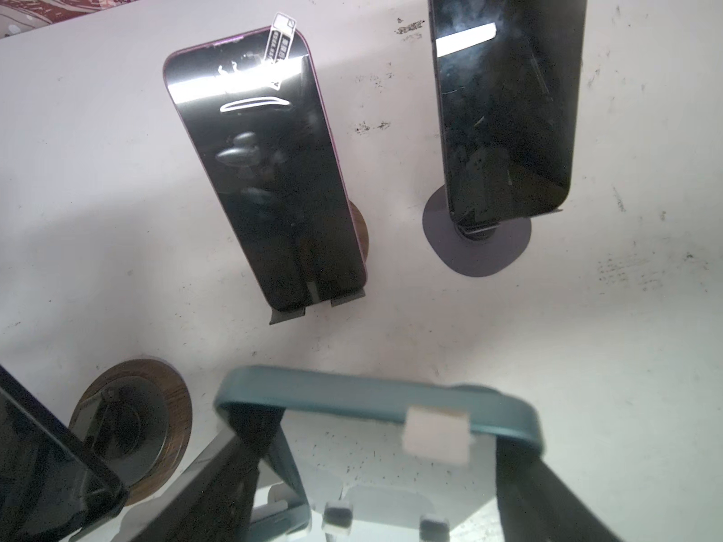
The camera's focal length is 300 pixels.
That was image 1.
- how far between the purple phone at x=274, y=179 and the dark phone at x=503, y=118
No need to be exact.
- 128 mm
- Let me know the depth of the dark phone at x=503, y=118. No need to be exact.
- 154 mm
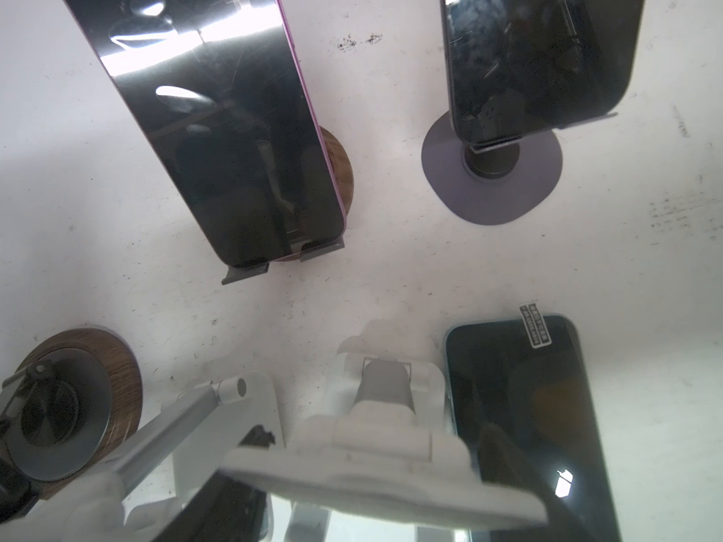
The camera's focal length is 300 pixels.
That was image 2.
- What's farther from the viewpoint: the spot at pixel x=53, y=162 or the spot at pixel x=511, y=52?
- The spot at pixel x=53, y=162
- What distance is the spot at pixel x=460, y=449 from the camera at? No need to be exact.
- 72 mm
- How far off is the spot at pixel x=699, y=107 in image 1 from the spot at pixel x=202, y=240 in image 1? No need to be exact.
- 448 mm
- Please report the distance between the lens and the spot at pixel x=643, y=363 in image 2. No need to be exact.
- 158 mm
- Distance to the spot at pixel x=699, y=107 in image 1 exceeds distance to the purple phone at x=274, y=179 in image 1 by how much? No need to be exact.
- 72 mm
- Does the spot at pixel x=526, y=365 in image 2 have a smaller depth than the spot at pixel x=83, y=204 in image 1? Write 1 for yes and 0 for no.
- 1
